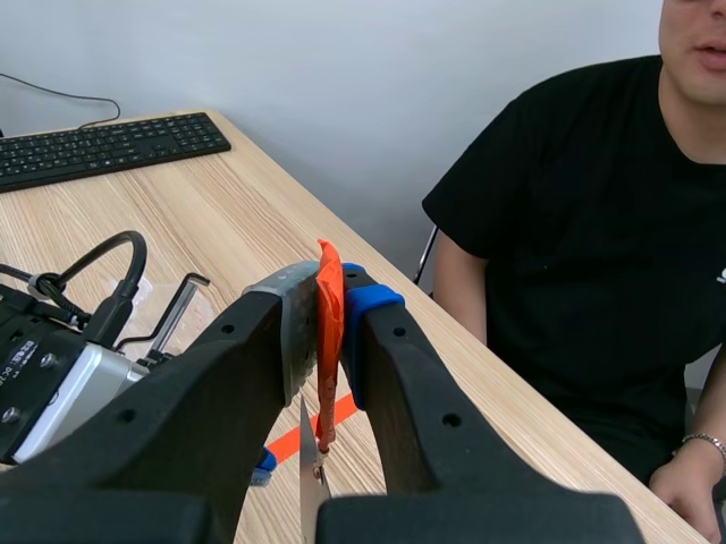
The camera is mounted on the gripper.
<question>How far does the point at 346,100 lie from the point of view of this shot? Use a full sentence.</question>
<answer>The point at 346,100 has a depth from the camera of 0.827 m.</answer>
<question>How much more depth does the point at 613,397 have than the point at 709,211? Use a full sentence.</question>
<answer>The depth gap between the point at 709,211 and the farther point at 613,397 is 0.125 m.</answer>
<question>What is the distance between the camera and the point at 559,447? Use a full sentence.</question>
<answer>The point at 559,447 lies at roughly 0.449 m from the camera.</answer>
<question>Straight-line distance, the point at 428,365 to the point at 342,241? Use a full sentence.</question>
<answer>The point at 342,241 lies at a distance from the point at 428,365 of about 0.556 m.</answer>
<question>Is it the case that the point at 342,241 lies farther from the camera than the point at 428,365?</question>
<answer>Yep</answer>
